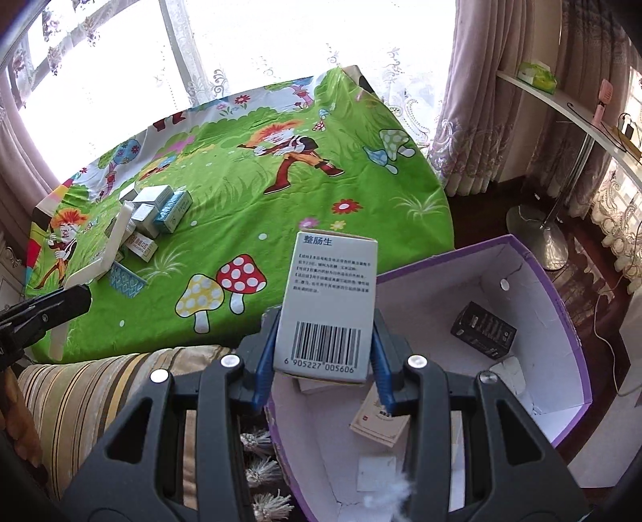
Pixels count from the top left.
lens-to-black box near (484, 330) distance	24.5 centimeters
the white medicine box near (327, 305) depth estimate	10.1 centimeters
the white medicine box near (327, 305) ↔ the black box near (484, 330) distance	25.3 centimeters
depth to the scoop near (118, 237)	27.1 centimeters
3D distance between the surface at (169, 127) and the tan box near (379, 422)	79.4 centimeters
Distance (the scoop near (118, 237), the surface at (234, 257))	20.3 centimeters
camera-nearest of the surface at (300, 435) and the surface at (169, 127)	The surface at (300, 435)
